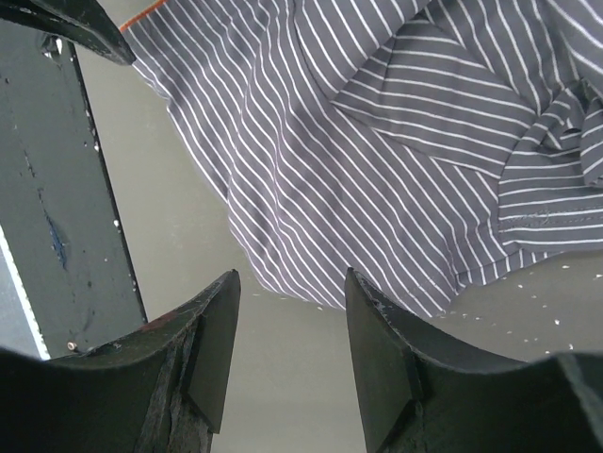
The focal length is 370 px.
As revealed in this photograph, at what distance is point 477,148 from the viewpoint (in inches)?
7.07

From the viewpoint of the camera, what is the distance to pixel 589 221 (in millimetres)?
174

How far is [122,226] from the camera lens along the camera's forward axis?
0.866 ft

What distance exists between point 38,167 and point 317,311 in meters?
0.226

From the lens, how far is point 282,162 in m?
0.191

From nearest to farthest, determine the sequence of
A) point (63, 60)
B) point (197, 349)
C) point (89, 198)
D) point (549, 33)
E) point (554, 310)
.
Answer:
point (197, 349) → point (549, 33) → point (554, 310) → point (63, 60) → point (89, 198)

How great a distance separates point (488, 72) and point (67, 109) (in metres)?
0.257

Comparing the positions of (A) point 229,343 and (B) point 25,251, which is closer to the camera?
(A) point 229,343

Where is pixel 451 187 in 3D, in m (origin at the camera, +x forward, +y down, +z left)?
(0.188, -0.022, -0.077)

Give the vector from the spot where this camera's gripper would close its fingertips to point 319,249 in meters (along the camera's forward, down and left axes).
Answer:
(0.055, -0.009, -0.014)

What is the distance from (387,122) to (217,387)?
14.7 cm

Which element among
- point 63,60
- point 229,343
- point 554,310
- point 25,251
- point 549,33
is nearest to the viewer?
point 229,343

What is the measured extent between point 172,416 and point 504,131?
0.180 meters

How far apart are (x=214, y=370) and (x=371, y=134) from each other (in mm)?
141

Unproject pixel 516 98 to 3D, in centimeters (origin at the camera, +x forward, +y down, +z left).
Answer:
(16.9, -6.0, -9.9)

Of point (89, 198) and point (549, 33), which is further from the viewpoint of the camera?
point (89, 198)

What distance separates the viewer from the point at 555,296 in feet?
0.616

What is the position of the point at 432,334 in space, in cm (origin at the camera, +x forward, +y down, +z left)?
(8.7, 2.5, -3.1)

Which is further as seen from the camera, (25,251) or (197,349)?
(25,251)

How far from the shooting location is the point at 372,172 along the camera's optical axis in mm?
198

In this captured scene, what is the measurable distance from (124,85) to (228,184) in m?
0.097

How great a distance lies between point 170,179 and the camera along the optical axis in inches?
9.45

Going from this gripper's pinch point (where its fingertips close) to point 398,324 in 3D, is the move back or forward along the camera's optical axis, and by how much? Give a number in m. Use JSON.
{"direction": "back", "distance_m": 0.056}

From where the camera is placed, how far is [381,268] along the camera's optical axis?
8.35 inches

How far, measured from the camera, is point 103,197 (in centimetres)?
26.0

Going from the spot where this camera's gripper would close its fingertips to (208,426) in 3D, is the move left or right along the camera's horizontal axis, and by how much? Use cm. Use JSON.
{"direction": "left", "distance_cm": 2.1}

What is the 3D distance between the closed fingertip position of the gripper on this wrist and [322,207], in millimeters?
69
